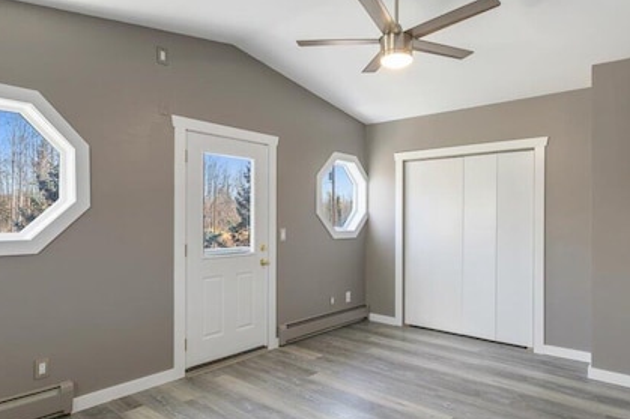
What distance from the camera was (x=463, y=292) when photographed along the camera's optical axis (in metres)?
4.75

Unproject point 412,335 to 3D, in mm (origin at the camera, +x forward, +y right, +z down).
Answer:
(4815, 1120, 1440)

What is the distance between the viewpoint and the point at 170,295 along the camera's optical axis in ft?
11.9

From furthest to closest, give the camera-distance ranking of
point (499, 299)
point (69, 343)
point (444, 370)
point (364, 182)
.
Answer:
point (364, 182), point (499, 299), point (444, 370), point (69, 343)

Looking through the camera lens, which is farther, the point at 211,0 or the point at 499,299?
the point at 499,299

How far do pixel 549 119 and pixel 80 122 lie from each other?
4.10 metres

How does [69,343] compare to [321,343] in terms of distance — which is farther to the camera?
[321,343]

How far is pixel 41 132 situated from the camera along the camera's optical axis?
9.87ft

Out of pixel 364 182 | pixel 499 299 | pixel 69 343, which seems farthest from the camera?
pixel 364 182

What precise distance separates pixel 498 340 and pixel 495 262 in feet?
2.73

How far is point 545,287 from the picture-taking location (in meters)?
4.11

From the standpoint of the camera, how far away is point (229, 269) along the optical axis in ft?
13.3

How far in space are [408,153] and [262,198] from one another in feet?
6.45

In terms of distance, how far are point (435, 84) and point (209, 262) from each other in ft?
9.20

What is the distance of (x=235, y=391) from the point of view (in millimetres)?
3339

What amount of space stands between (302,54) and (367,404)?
10.1ft

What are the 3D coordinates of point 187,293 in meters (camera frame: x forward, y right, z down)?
(3.74, -1.10, 0.73)

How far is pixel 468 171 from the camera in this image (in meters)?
4.73

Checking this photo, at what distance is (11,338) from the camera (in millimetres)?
2817

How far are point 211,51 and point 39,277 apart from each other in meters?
2.30

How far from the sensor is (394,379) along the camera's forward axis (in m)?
3.53

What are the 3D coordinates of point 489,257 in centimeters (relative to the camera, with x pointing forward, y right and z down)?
(456, 189, 52)

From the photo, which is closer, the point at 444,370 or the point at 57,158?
the point at 57,158
